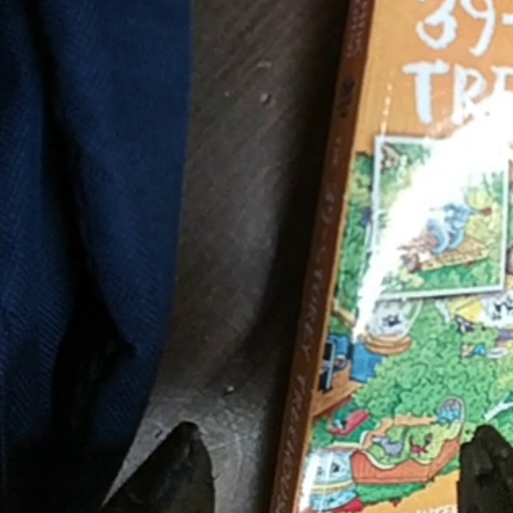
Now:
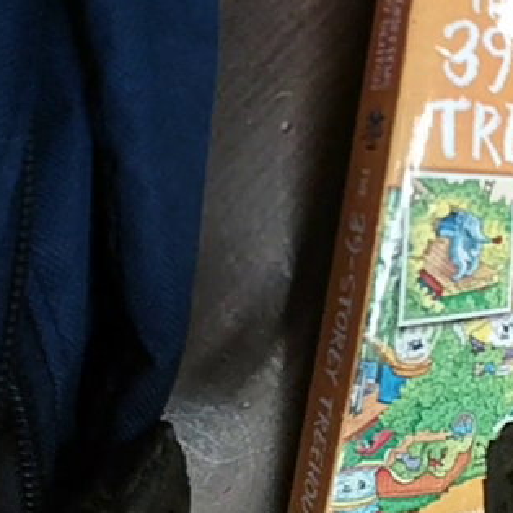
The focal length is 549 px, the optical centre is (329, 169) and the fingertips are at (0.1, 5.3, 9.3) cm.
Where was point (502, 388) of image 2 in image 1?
[494, 372]
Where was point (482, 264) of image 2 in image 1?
[468, 237]
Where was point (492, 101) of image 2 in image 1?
[475, 64]
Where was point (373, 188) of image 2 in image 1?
[343, 155]
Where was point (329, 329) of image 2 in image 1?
[306, 305]
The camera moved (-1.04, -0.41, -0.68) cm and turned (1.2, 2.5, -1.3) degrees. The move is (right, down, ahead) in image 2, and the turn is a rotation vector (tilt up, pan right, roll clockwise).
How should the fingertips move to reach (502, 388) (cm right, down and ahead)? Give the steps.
Match in image 1: (494, 372)
Lens distortion: too large to triangulate
Depth ≈ 14.4 cm
Right of the camera ≈ 5.0 cm
Down from the camera ≈ 6.3 cm
From the fingertips = (right, down, depth) - fingertips = (5.0, 6.3, 14.4) - (0.1, 5.3, 9.3) = (4.9, 1.0, 5.1) cm
Would the fingertips close on that exact spot? no
